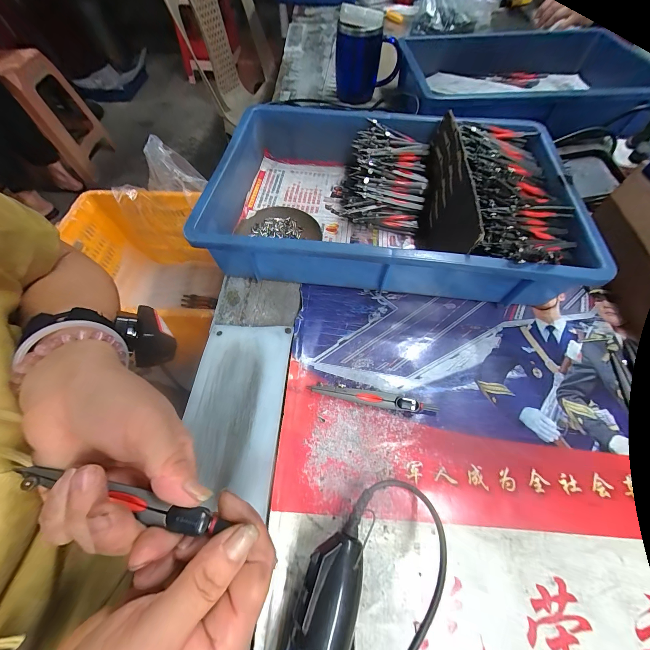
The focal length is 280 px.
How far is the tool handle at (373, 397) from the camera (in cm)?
28.0
